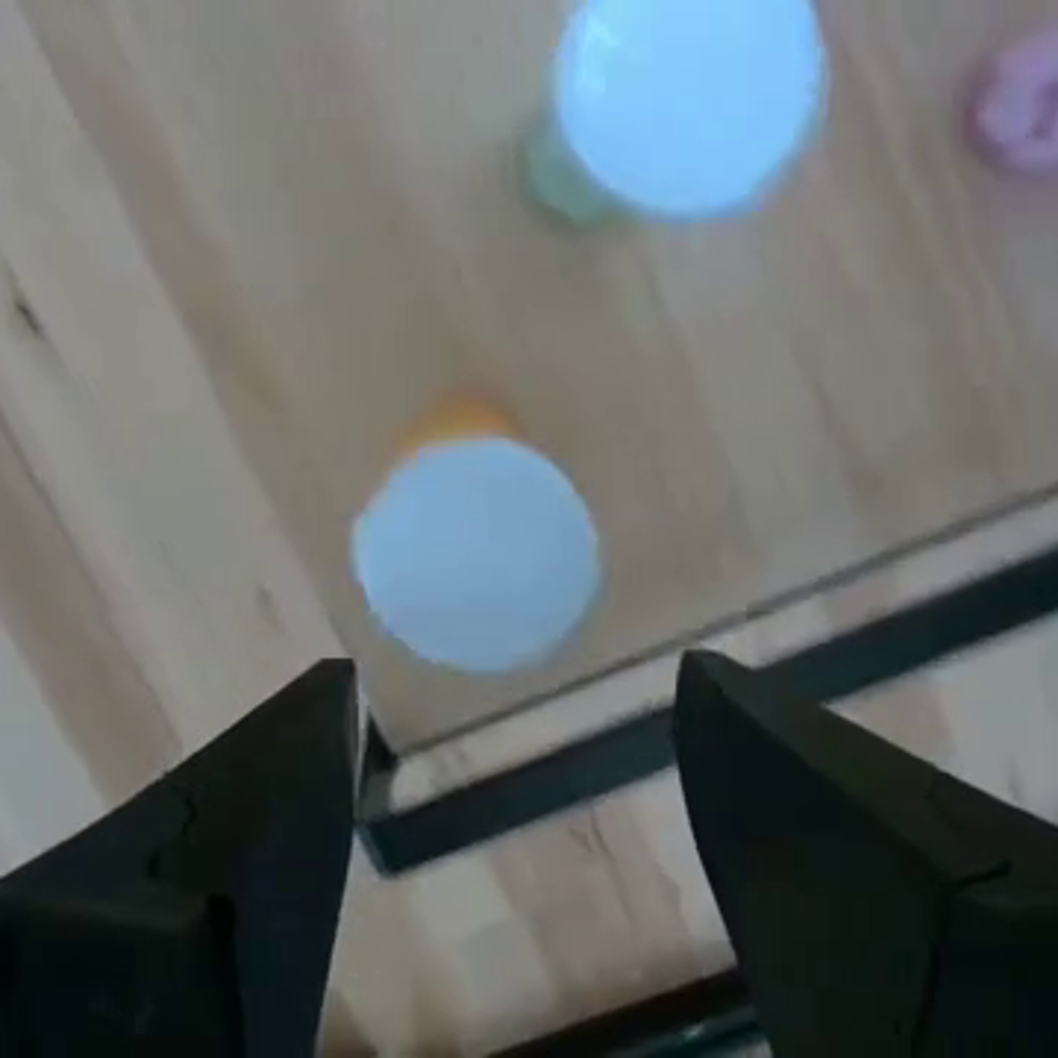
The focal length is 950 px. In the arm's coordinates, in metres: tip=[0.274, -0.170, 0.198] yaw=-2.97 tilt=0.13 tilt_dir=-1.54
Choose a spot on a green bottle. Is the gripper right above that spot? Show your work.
Green bottle: pixel (683, 107)
Where the gripper would land: (518, 680)
Error right in the picture ≈ 0.013 m
Error up in the picture ≈ 0.062 m
Picture right, in the arm's axes = (cos(yaw), sin(yaw)) = (cos(-2.97), sin(-2.97)) = (-0.985, -0.171)
Picture up, in the arm's axes = (-sin(yaw), cos(yaw)) = (0.171, -0.985)
Move = error right × picture right + error up × picture up = 0.013 × (-0.985, -0.171) + 0.062 × (0.171, -0.985) = (-0.002, -0.063) m
Goal = tip + move = (0.274, -0.170) + (-0.002, -0.063) = (0.272, -0.233) m
Length of the move = √((-0.002)² + (-0.063)²) = 0.063 m
Lined up (within 0.02 m)? 0.063 ≥ 0.02, so no
